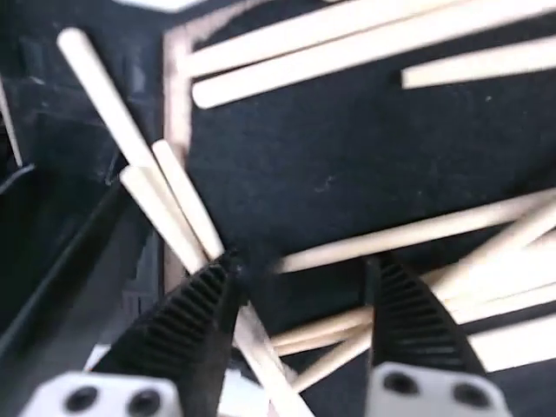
how far away is point (269, 28) from the camera in this shot
Measure in cm. Number only.
7.7

How far away from the viewer does point (404, 323) sit? Measure in cm. Number only.
9.2

Which of the two, point (508, 376) or point (354, 235), is further from the camera?
point (508, 376)

